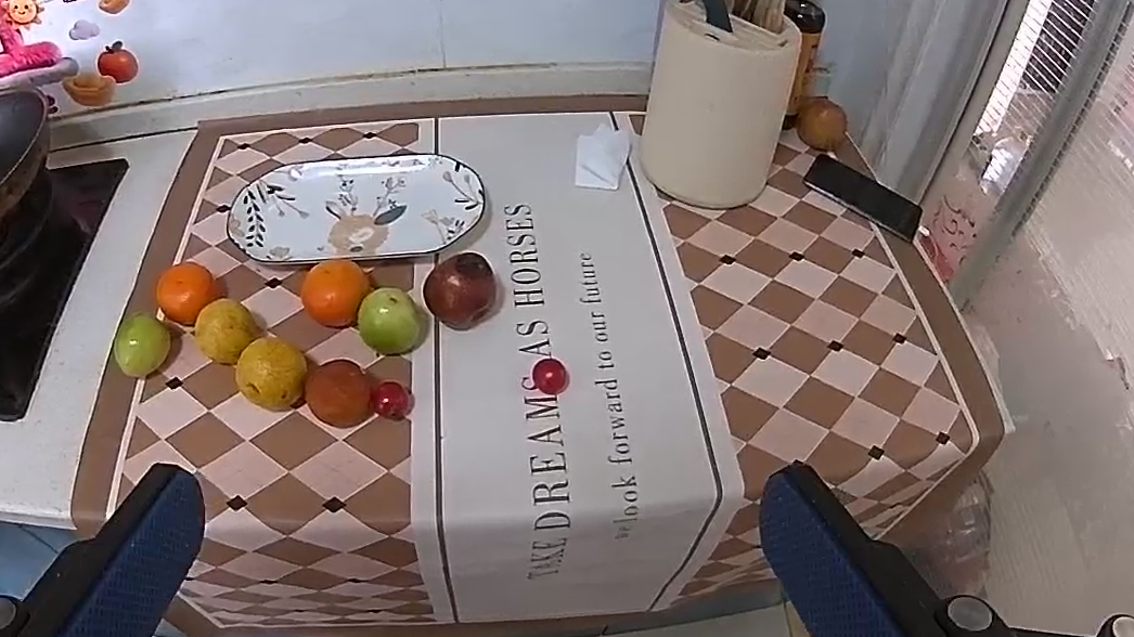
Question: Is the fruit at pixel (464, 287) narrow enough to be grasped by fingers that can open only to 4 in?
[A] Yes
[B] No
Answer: A

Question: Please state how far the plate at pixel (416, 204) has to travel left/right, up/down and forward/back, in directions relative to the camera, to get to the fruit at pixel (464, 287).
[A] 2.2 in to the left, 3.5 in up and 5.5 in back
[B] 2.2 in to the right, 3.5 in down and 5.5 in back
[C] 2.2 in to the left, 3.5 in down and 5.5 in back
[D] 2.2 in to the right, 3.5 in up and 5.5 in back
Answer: B

